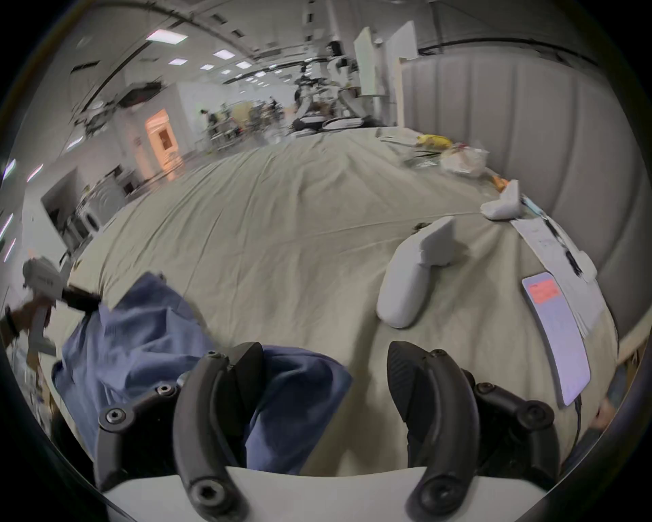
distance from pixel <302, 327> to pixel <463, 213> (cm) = 26.1
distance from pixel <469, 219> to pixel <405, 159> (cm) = 23.4
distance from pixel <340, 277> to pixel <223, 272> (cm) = 13.5
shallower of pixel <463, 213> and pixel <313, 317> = pixel <313, 317>
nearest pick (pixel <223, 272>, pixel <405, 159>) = pixel <223, 272>
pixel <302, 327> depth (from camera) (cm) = 15.0
